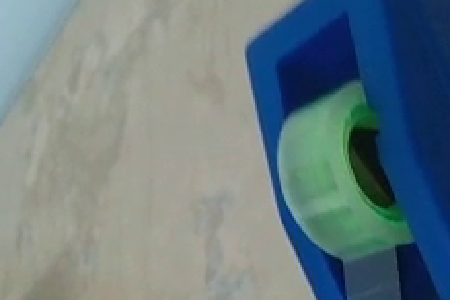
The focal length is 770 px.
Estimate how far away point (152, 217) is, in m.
0.390
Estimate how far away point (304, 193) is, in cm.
19.3
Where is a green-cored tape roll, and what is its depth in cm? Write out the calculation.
Location: (337, 189)
Edge pixels: (313, 101), (359, 256)
Apparent size = √((359 − 313)² + (256 − 101)²) = 162 px
True size ≈ 4.2 cm
Depth = focal length × true size ÷ apparent size = 770 × 4.2 ÷ 162 = 20.0 cm
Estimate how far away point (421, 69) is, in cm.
19.8
